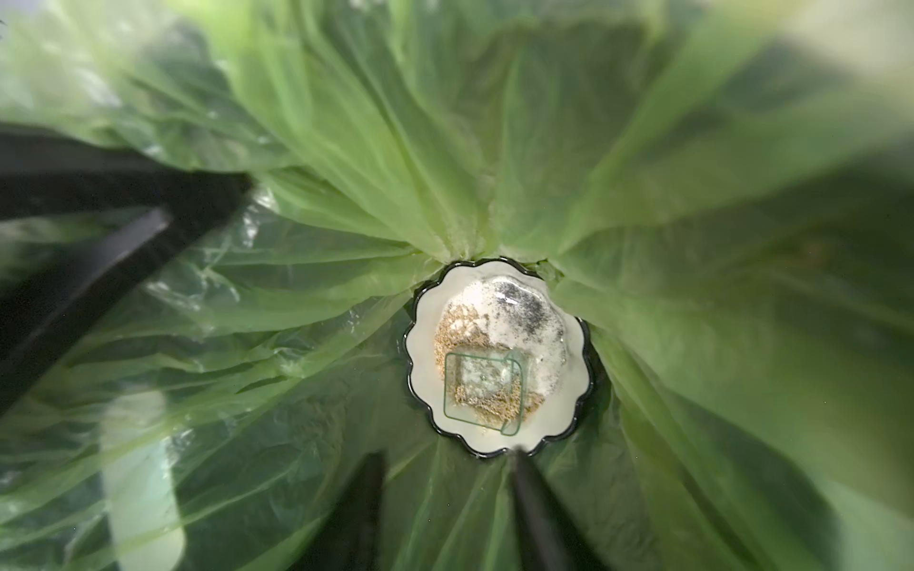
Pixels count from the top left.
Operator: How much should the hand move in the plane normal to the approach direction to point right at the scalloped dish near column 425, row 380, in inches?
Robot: 0.8 left; 3.3 down
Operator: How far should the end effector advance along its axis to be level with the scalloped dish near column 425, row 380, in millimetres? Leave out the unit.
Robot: 127
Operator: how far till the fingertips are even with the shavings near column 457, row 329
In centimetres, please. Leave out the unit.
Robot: 17.9
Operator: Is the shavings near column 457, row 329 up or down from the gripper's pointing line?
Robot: down
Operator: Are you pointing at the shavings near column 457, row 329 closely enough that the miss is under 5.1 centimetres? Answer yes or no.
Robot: no
